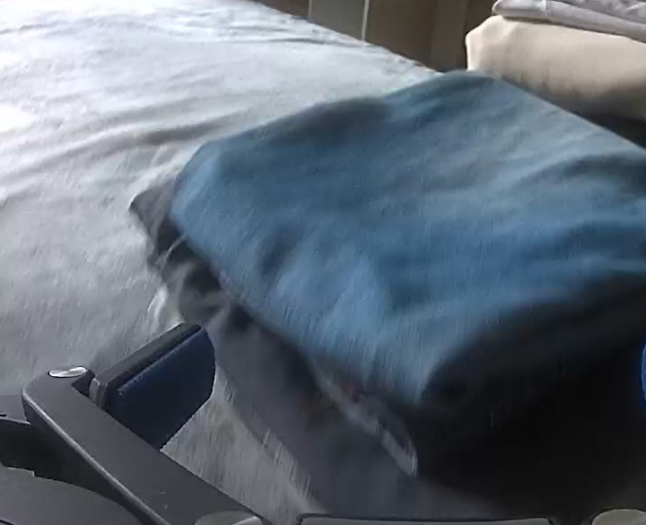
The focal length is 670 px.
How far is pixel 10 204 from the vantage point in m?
0.55

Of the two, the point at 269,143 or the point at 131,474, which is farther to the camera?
the point at 269,143

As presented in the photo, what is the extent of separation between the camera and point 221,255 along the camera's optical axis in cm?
26.1

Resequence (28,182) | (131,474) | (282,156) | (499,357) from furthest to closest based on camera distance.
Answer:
(28,182) > (282,156) > (499,357) > (131,474)

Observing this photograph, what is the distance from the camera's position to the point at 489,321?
0.646 ft

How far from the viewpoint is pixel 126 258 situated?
48.4 centimetres

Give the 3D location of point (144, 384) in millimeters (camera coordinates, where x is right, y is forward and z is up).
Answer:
(-32, 116, -22)

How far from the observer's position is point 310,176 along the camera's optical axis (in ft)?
0.94

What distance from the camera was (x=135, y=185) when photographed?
0.60 m

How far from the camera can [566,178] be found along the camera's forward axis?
0.30 m

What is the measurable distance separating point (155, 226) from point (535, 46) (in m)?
0.26

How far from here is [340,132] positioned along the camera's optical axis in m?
0.32

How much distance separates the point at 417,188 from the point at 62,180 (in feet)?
1.38

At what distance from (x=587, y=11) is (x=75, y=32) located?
0.95m

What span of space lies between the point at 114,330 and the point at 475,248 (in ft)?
0.84

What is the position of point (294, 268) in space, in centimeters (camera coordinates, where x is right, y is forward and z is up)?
(-1.0, 23.9, -0.2)

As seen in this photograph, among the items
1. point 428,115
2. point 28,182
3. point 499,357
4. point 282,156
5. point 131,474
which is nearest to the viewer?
point 131,474

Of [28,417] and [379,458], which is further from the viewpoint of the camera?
[379,458]

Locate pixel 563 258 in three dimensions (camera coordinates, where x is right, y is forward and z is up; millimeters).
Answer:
(87, 233, 1)

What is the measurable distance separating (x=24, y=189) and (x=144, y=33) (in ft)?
1.96

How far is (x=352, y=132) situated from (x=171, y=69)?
2.129ft

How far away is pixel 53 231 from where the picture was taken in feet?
1.69

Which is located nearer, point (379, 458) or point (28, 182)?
point (379, 458)
